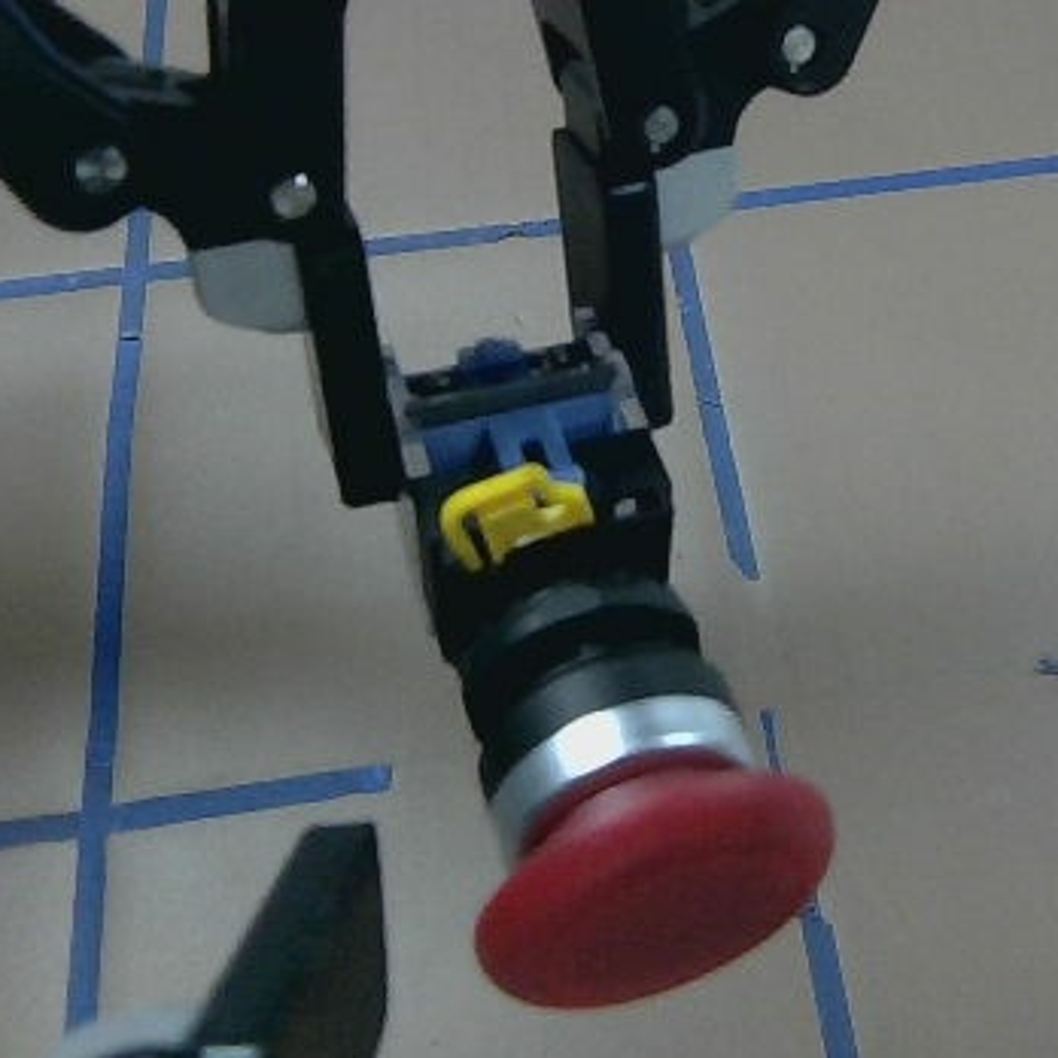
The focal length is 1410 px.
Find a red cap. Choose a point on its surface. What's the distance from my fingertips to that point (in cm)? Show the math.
Where the fingertips would meet: pixel (804, 852), depth ≈ 16.0 cm
Red cap: pixel (649, 916), depth ≈ 16.4 cm
Forward = object depth − fingertip depth = 16.4 − 16.0 = 0.4 cm
Right of the fingertips ≈ -1.8 cm
Down from the fingertips ≈ 0.9 cm
Total distance = √(forward² + right² + down²) = √(0.4² + (-1.8)² + 0.9²) = 2.1 cm
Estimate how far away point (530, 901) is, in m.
0.161
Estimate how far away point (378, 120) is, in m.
0.667
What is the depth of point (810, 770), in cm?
50.1
